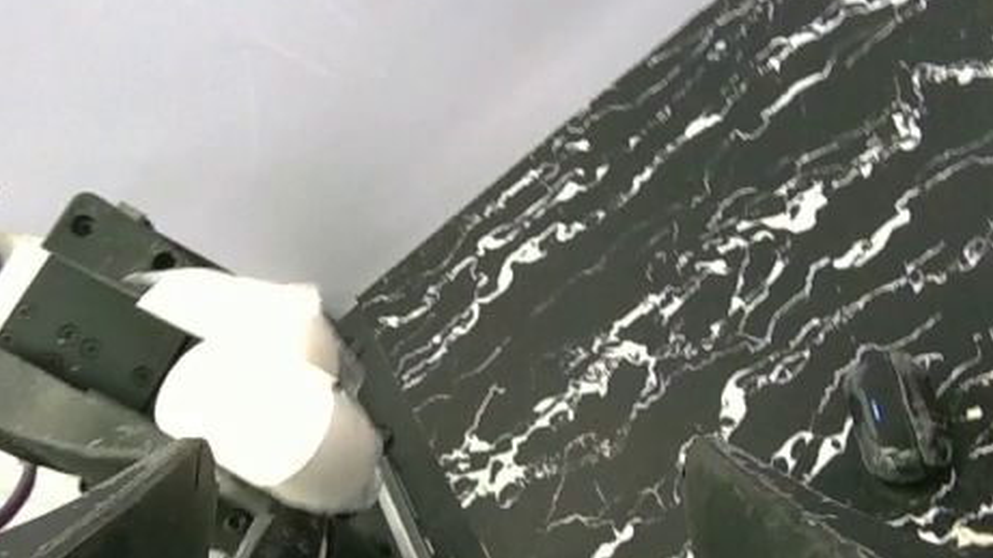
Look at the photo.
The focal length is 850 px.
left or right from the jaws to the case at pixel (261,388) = left
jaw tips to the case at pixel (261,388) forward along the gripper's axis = 2 cm
